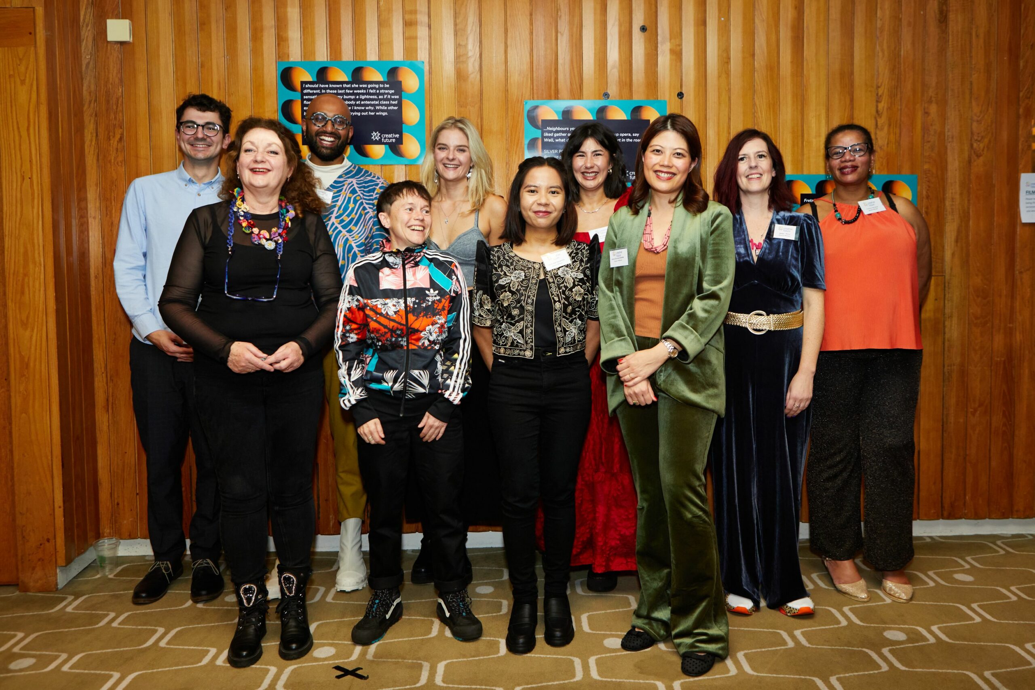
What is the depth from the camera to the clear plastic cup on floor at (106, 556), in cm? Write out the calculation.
Opposite edges: (107, 537), (107, 576)
True size parallel to the image plane ≈ 18.3 cm
Size in pixels = 576 − 537 = 39 px
Focal length ≈ 700 px
Depth = focal length × true size ÷ size in pixels = 700 × 18.3 ÷ 39 = 328.5 cm
